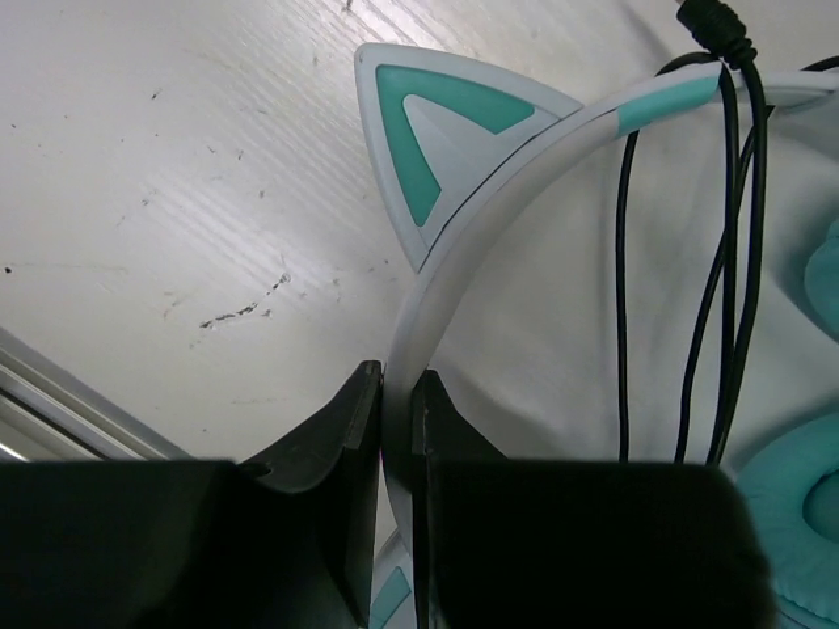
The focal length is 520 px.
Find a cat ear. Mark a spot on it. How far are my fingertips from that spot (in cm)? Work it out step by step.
Where the fingertips would meet: pixel (398, 376), depth ~ 14.9 cm
Cat ear: pixel (447, 117), depth ~ 11.6 cm
Ahead = object depth - fingertip depth = 11.6 - 14.9 = -3.3 cm
Right of the fingertips ~ 1.2 cm
Down from the fingertips ~ -6.2 cm
Distance = sqrt(ahead**2 + right**2 + down**2) = sqrt((-3.3)**2 + 1.2**2 + (-6.2)**2) = 7.1 cm
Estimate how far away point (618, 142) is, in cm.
16.2
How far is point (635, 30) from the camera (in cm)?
15.1
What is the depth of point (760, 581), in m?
0.031
